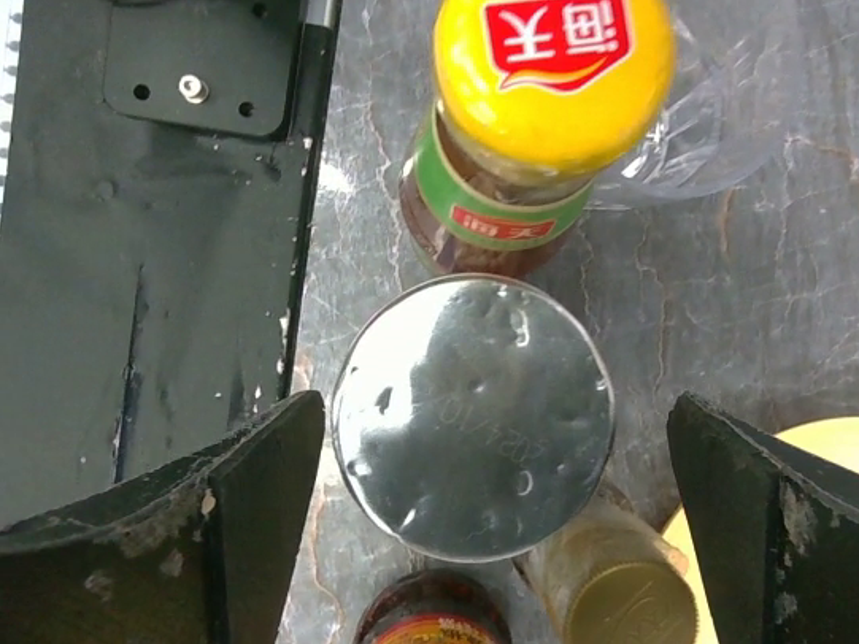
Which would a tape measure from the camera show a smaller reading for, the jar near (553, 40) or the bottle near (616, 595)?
the jar

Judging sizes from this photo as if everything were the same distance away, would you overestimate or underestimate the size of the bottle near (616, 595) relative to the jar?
underestimate

